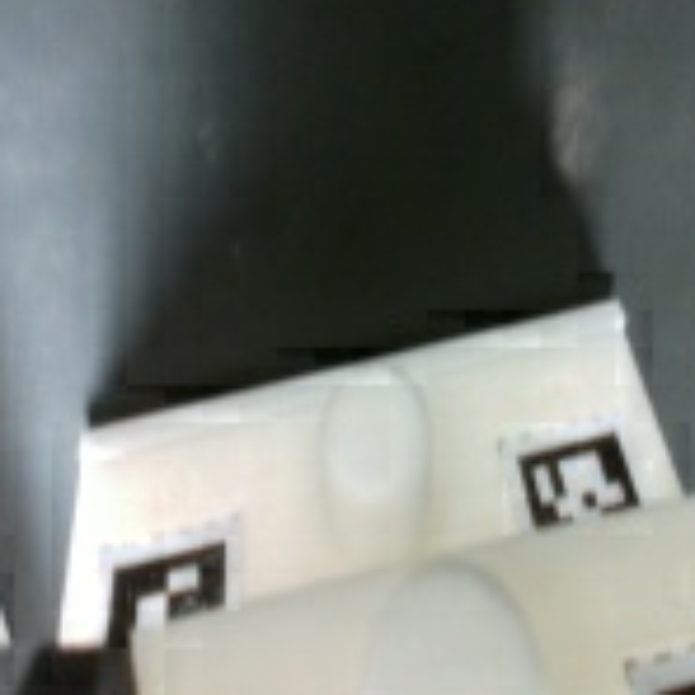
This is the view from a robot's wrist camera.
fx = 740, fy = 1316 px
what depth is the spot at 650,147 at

About 14.6 cm.

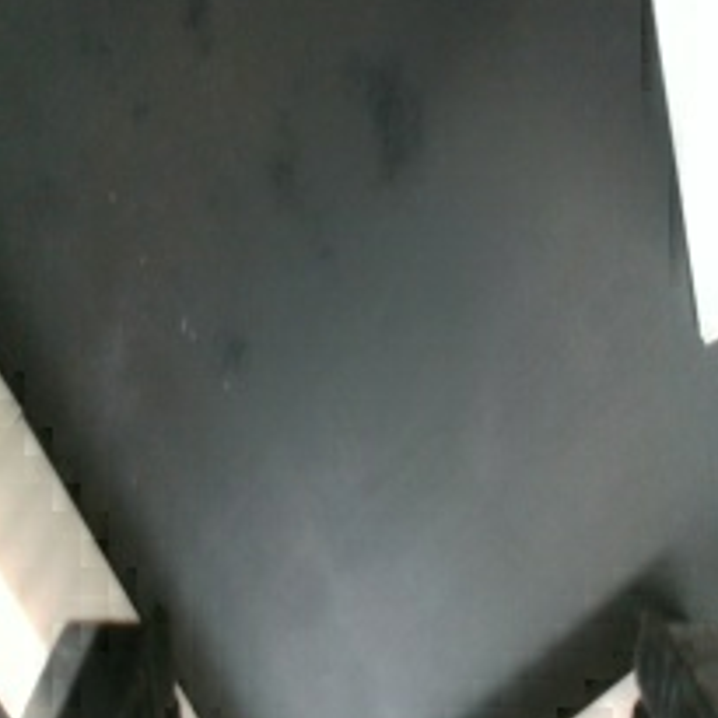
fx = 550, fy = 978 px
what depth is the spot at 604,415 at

About 16.1 cm.

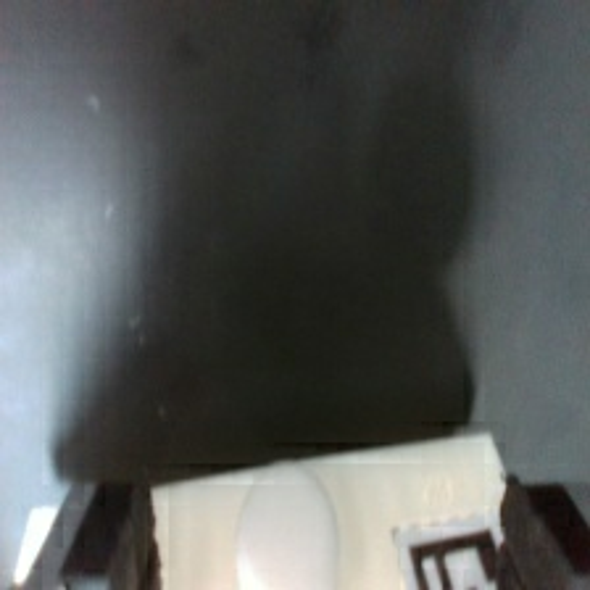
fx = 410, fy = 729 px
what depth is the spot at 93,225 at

About 8.3 cm.

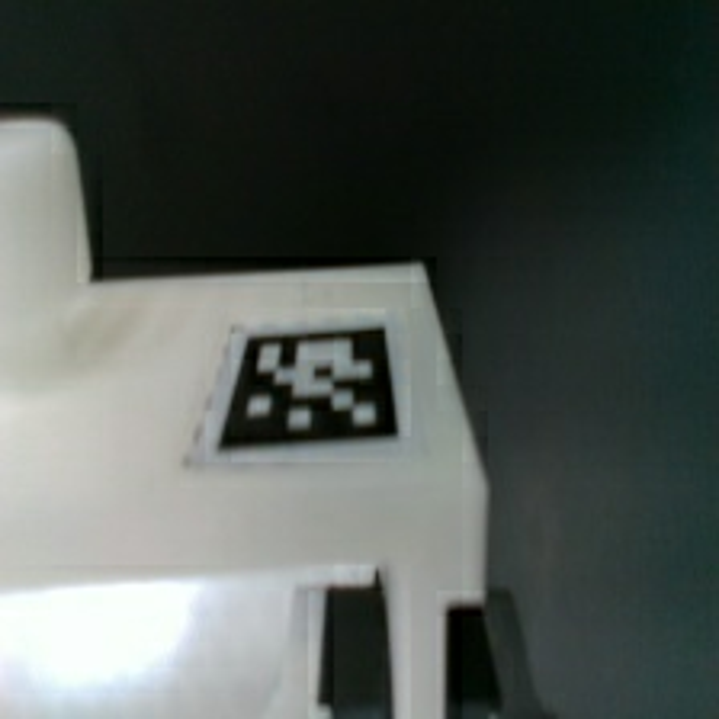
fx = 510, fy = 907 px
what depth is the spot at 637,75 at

About 10.2 cm.

